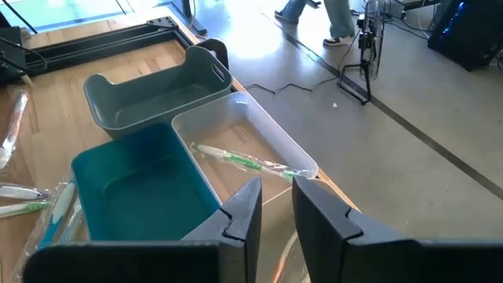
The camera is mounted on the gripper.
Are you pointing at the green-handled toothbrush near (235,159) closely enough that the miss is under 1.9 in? No.
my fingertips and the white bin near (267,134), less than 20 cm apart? No.
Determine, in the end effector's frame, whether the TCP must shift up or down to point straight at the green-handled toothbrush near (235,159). Down.
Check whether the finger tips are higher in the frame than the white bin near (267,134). No.
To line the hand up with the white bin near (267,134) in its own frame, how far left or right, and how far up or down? Right by 0.6 cm, down by 7.2 cm.
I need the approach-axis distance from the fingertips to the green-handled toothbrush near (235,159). 24.2 cm.
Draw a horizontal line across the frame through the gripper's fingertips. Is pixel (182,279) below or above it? Below.
